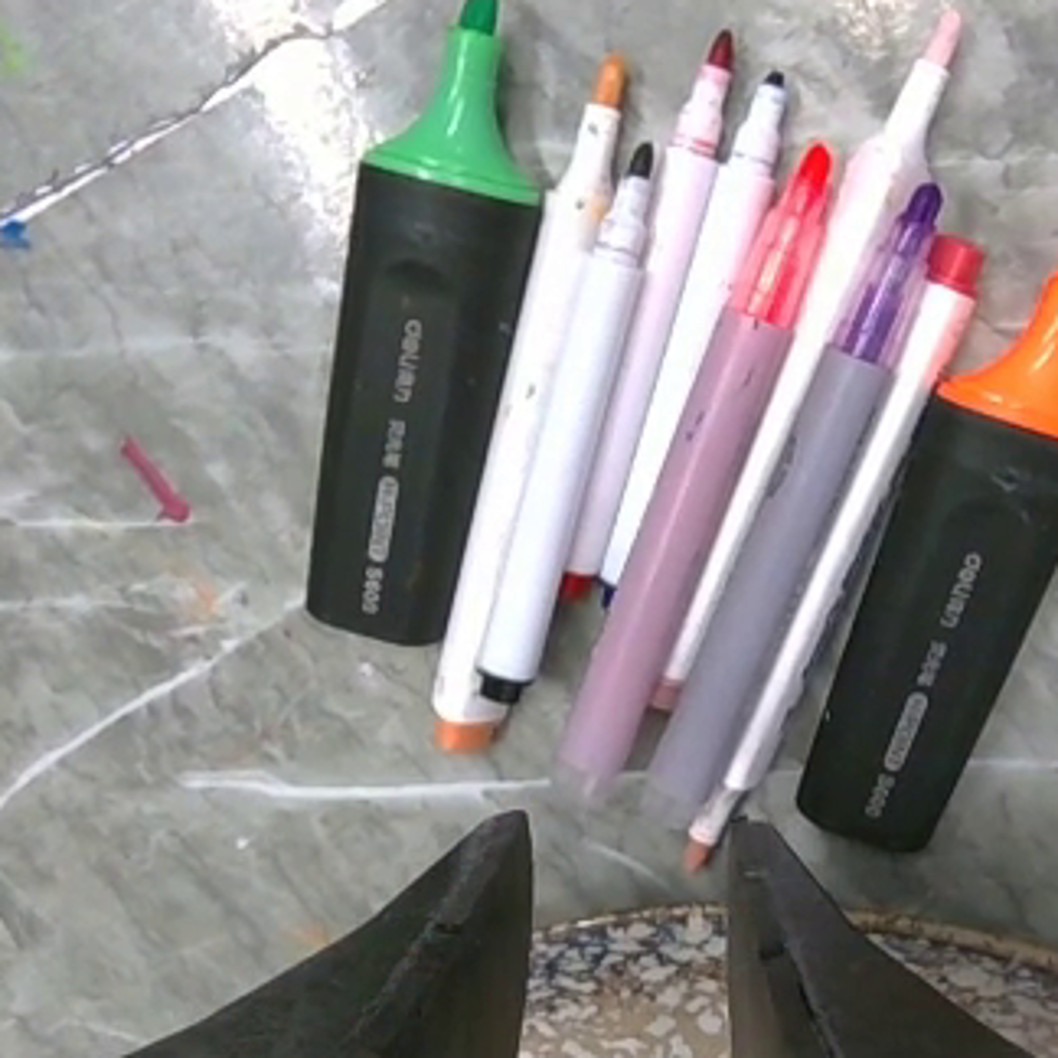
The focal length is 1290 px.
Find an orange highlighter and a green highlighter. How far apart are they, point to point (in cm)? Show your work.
Orange highlighter: pixel (1010, 448), depth ≈ 18.8 cm
Green highlighter: pixel (442, 204), depth ≈ 18.6 cm
Offset in the image plane ≈ 9.0 cm
Depth offset = 18.8 − 18.6 = 0.2 cm
Distance = √(offset in the image plane² + depth offset²) = √(9.0² + 0.2²) = 9.0 cm
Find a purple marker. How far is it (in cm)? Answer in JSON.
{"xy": [850, 383], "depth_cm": 18.5}
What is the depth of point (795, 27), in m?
0.188
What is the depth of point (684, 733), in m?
0.208
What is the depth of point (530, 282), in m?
0.195
